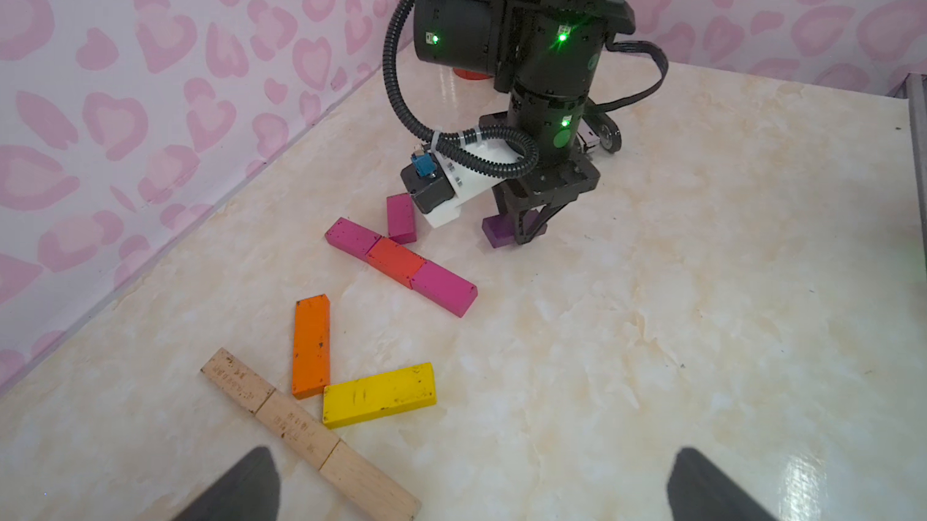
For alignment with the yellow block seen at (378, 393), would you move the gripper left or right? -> left
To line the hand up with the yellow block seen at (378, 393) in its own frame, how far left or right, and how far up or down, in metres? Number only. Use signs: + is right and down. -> -0.076, 0.170
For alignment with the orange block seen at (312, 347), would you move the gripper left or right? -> left
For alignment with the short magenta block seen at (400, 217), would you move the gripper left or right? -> left
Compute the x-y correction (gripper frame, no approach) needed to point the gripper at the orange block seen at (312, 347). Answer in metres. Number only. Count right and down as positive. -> -0.143, 0.162
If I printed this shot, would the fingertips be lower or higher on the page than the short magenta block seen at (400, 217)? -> lower
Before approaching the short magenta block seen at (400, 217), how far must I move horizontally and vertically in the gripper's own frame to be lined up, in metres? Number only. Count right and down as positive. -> -0.080, 0.100
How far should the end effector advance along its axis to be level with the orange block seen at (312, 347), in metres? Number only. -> 0.223
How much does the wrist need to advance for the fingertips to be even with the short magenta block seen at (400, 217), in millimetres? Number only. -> 350
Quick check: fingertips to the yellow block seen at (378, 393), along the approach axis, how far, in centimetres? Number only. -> 18.1
